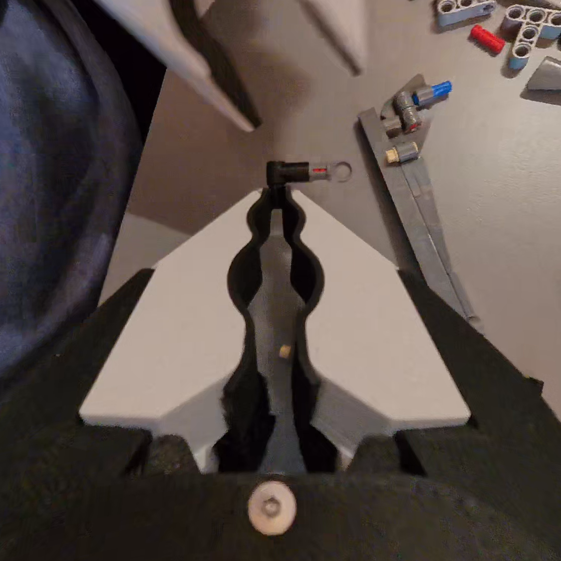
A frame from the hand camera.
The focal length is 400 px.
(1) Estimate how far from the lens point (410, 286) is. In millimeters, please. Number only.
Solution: 91
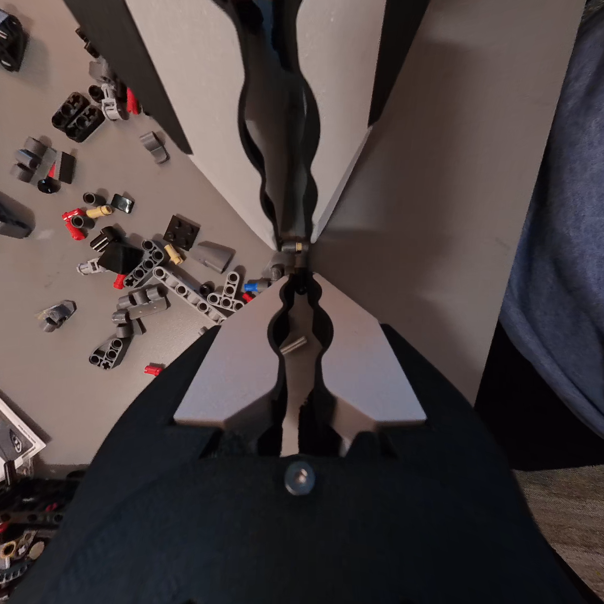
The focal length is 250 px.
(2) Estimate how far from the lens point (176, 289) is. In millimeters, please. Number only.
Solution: 153
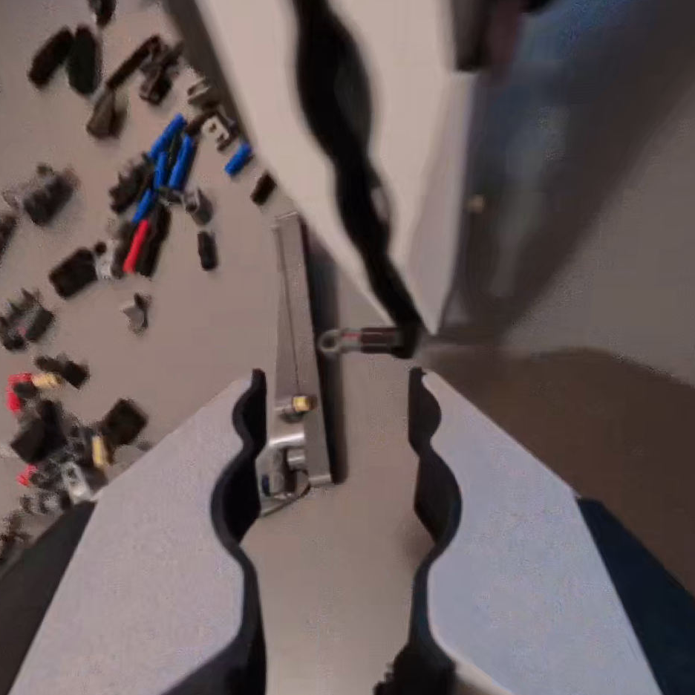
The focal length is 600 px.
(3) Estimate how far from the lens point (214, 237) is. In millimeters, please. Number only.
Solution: 260
